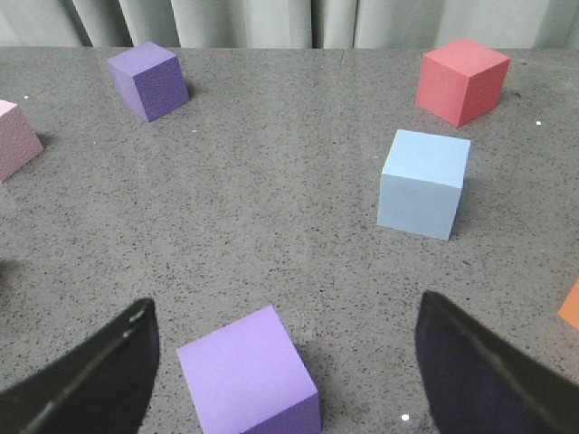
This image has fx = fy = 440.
The physical width of the red cube near (463, 72) comes out to 0.09 m.
From the lens, the red cube near (463, 72) is about 0.44 m away.
The orange block near (570, 309) lies at a distance from the red cube near (463, 72) of about 0.24 m.
